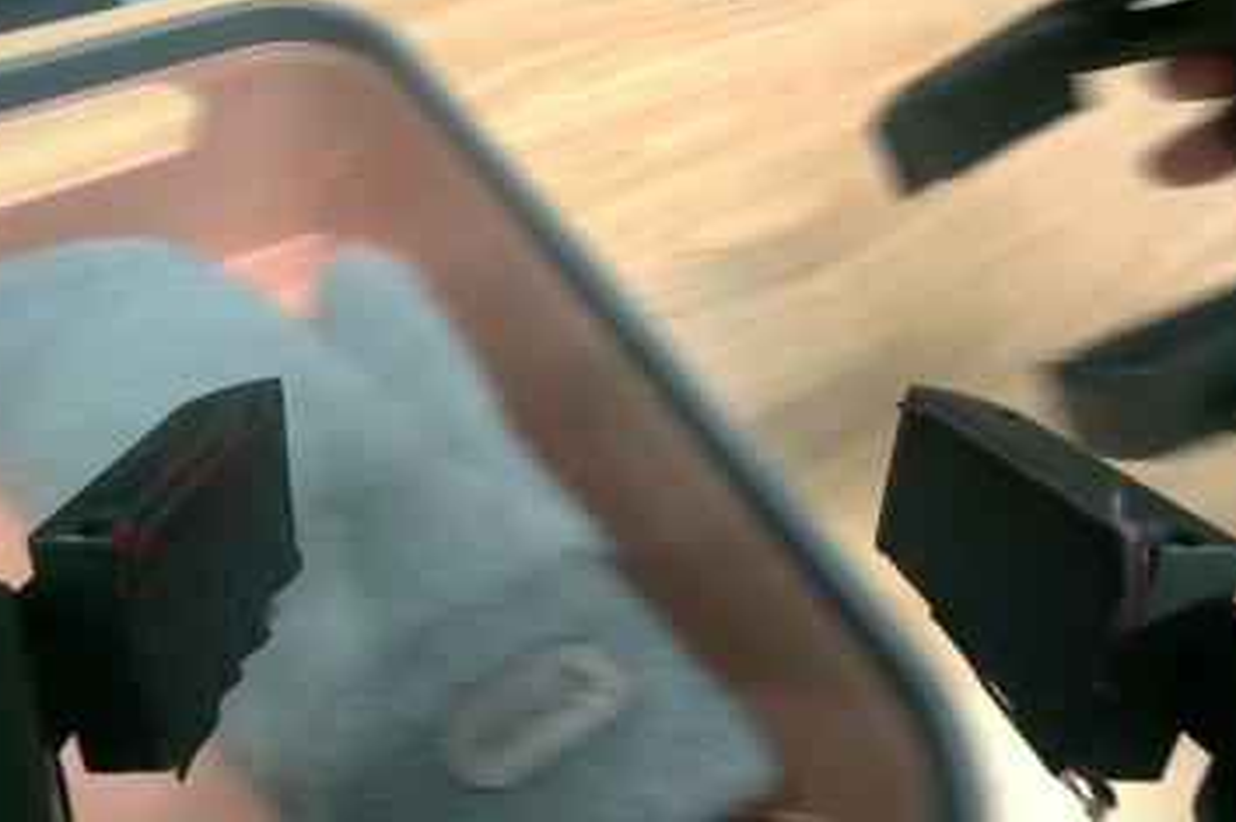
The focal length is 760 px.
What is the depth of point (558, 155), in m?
0.32
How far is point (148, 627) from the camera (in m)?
0.07
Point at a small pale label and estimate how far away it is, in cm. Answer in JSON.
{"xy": [547, 708], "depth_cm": 14.3}
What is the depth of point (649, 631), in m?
0.16
